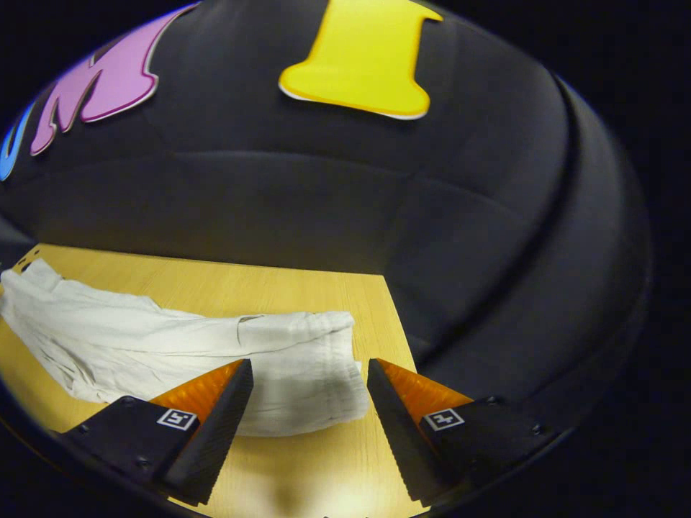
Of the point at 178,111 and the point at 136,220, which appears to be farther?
the point at 136,220

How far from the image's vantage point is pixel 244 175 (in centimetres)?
20.4

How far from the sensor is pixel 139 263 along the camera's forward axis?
0.302 m

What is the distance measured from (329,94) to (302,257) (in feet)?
0.771

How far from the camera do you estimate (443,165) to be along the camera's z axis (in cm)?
23.2

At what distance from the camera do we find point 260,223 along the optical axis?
25.6 cm

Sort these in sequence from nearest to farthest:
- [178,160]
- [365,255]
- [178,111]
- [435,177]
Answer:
[178,111]
[178,160]
[435,177]
[365,255]

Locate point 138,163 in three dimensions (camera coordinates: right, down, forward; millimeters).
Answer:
(-214, -123, 151)

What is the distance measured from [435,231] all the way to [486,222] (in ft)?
0.317

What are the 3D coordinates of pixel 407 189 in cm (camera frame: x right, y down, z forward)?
(7.3, -9.0, 25.0)

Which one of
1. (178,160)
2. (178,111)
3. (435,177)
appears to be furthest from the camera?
(435,177)

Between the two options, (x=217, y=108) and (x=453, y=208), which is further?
(x=453, y=208)

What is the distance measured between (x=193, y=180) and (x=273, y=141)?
0.097 meters

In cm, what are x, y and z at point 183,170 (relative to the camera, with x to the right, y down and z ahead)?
(-16.2, -10.8, 18.0)

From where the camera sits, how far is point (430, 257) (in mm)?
347

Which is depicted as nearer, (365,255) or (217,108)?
(217,108)

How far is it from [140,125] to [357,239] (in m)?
0.304

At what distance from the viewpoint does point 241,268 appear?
344 millimetres

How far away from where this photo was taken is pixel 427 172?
0.237 m

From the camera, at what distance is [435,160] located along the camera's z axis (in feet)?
0.743

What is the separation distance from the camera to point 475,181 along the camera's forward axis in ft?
0.831

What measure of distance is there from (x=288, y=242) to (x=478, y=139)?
0.289m

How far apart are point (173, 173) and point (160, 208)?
0.062 meters
